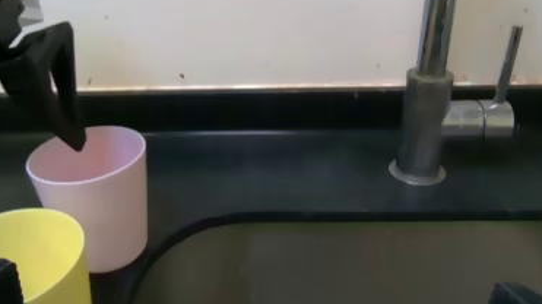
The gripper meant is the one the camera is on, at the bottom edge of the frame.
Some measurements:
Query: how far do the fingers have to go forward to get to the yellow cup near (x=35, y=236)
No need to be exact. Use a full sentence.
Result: To be level with the yellow cup near (x=35, y=236), the gripper must still advance 13 cm.
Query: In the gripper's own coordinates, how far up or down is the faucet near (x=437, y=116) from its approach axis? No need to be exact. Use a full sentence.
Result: The up/down offset of the faucet near (x=437, y=116) from the tool axis, in the gripper's own frame, is 10 cm down.
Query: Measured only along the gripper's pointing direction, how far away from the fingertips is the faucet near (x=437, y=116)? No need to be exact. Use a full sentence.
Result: Projected onto the approach axis, the distance from the fingertips to the faucet near (x=437, y=116) comes to 28 cm.
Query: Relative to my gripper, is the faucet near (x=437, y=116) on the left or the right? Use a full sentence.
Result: Relative to the end effector, the faucet near (x=437, y=116) falls on the right.
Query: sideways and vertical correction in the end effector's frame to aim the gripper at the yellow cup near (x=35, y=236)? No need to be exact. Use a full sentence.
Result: The sideways and vertical offset from the gripper's axis to the yellow cup near (x=35, y=236) is 12 cm left and 10 cm down.
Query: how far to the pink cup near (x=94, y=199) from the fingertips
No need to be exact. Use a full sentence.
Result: The gap from the gripper tips to the pink cup near (x=94, y=199) is around 22 cm.
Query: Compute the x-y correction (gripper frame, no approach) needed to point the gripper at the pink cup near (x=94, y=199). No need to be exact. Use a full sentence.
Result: Aligning the claw with the pink cup near (x=94, y=199) in the gripper frame takes 10 cm left and 10 cm down.
